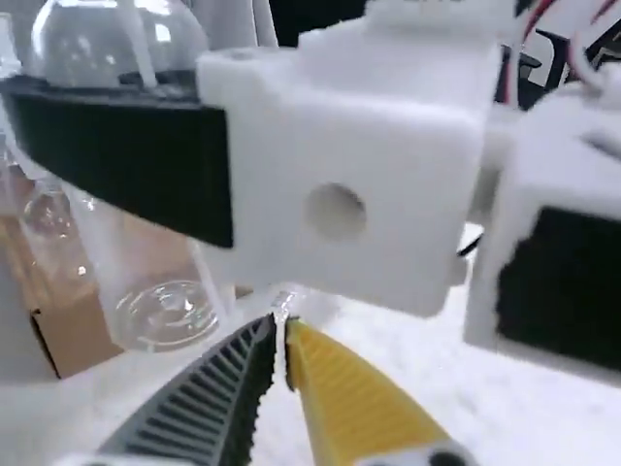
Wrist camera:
- Who's farther from the camera here, the spot at <252, 358> or the spot at <270, 160>?
- the spot at <252, 358>
- Okay, the spot at <145, 370> versus the spot at <146, 206>: which one's closer to the camera?
- the spot at <146, 206>
- Can you measure the spot at <145, 370> to the spot at <252, 358> (cm)?
- ~16.5 cm
- What's the distance between the spot at <141, 112> and the spot at <87, 397> (cm)?
- ~20.8 cm
- For this image, is the camera closer to the spot at <204, 188> or not, when compared with the spot at <87, 397>? Reply YES or NO.
- YES
